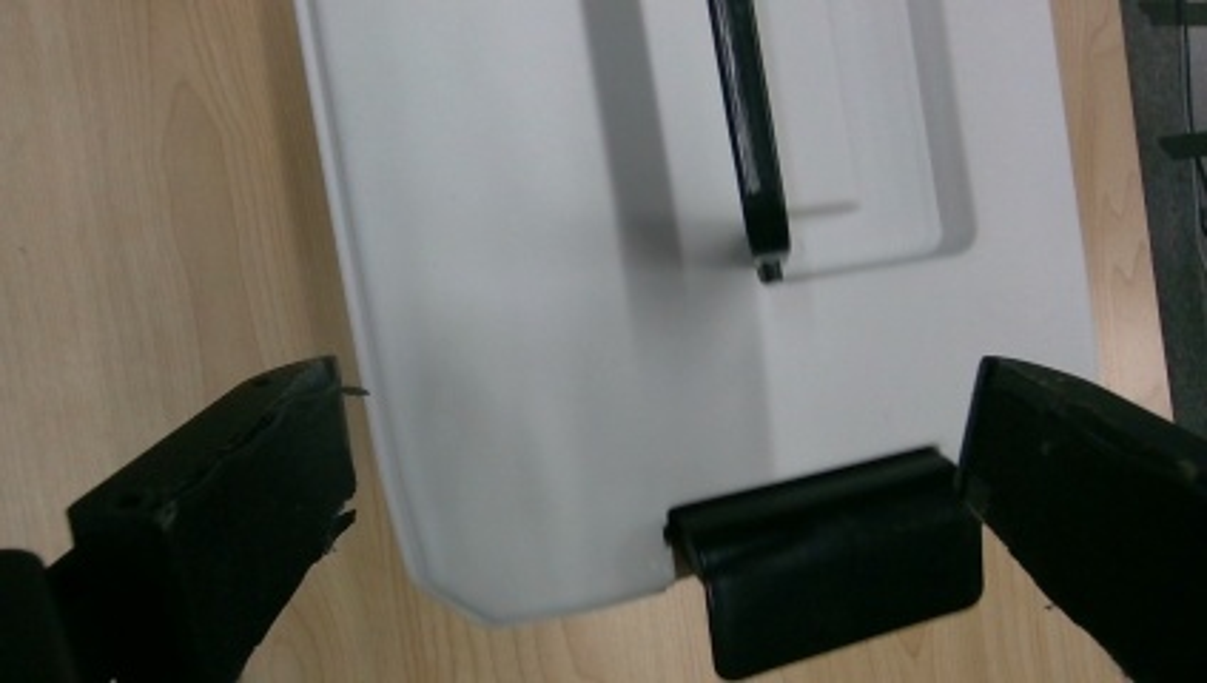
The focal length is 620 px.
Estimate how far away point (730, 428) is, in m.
0.14
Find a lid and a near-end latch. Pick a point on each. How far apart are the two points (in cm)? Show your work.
Lid: pixel (528, 286), depth ≈ 12.7 cm
Near-end latch: pixel (826, 567), depth ≈ 13.0 cm
Offset in the image plane ≈ 8.6 cm
Depth offset = 13.0 − 12.7 = 0.3 cm
Total distance = √(offset in the image plane² + depth offset²) = √(8.6² + 0.3²) = 8.6 cm
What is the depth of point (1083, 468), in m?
0.07
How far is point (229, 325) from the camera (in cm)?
24.4
